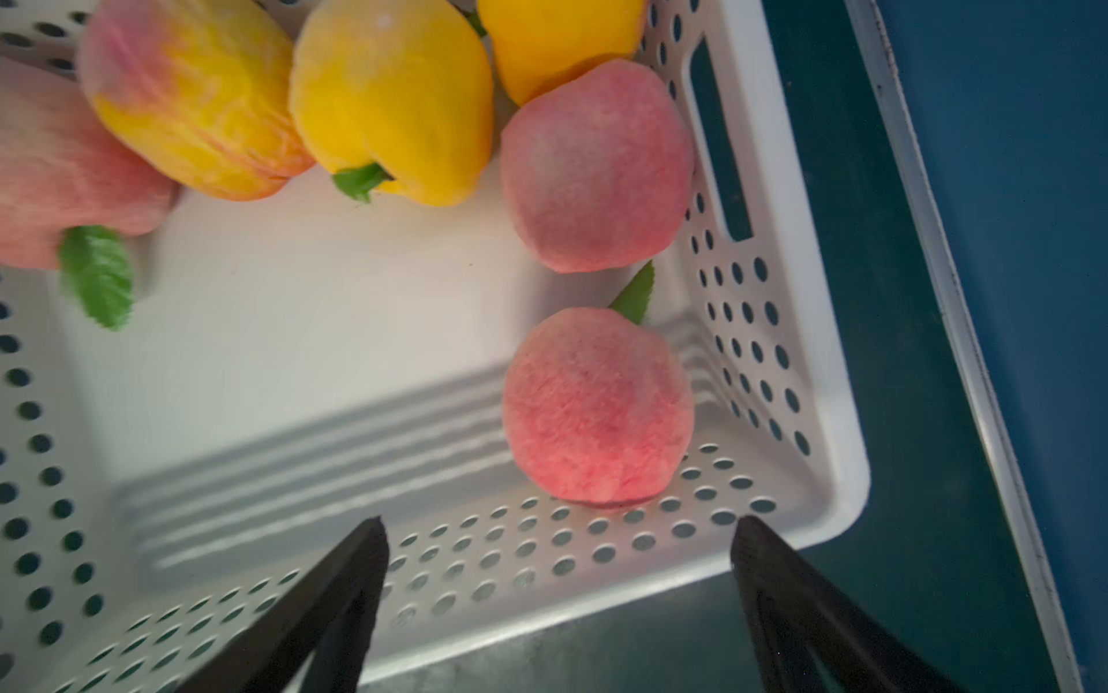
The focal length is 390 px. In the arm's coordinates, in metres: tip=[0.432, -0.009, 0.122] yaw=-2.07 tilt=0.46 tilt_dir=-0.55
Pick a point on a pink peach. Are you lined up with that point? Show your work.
Pink peach: at (598, 391)
Where the gripper would land: (553, 478)
Gap right in the image ≈ 0.016 m
Gap up in the image ≈ 0.029 m
Image right, in the arm's axes = (cos(yaw), sin(yaw)) = (cos(-2.07), sin(-2.07)) = (-0.479, -0.878)
Image up, in the arm's axes = (-sin(yaw), cos(yaw)) = (0.878, -0.479)
Move = gap right × image right + gap up × image up = 0.016 × (-0.479, -0.878) + 0.029 × (0.878, -0.479) = (0.018, -0.028) m
Target = tip + move = (0.432, -0.009) + (0.018, -0.028) = (0.450, -0.037) m
Length of the move = √(0.018² + (-0.028)²) = 0.033 m
Lined up (within 0.02 m)? 0.033 ≥ 0.02, so no
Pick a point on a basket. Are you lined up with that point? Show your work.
Basket: at (286, 405)
Where the gripper would land: (553, 478)
Gap right in the image ≈ -0.136 m
Gap up in the image ≈ 0.010 m
Image right, in the arm's axes = (cos(yaw), sin(yaw)) = (cos(-2.07), sin(-2.07)) = (-0.479, -0.878)
Image up, in the arm's axes = (-sin(yaw), cos(yaw)) = (0.878, -0.479)
Move = gap right × image right + gap up × image up = -0.136 × (-0.479, -0.878) + 0.010 × (0.878, -0.479) = (0.074, 0.115) m
Target = tip + move = (0.432, -0.009) + (0.074, 0.115) = (0.506, 0.106) m
Length of the move = √(0.074² + 0.115²) = 0.137 m
Lined up (within 0.02 m)? 0.137 ≥ 0.02, so no
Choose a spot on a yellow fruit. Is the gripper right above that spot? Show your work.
Yellow fruit: at (390, 97)
Where the gripper would land: (553, 478)
Gap right in the image ≈ -0.057 m
Gap up in the image ≈ 0.123 m
Image right, in the arm's axes = (cos(yaw), sin(yaw)) = (cos(-2.07), sin(-2.07)) = (-0.479, -0.878)
Image up, in the arm's axes = (-sin(yaw), cos(yaw)) = (0.878, -0.479)
Move = gap right × image right + gap up × image up = -0.057 × (-0.479, -0.878) + 0.123 × (0.878, -0.479) = (0.135, -0.009) m
Target = tip + move = (0.432, -0.009) + (0.135, -0.009) = (0.567, -0.018) m
Length of the move = √(0.135² + (-0.009)²) = 0.135 m
Lined up (within 0.02 m)? 0.135 ≥ 0.02, so no
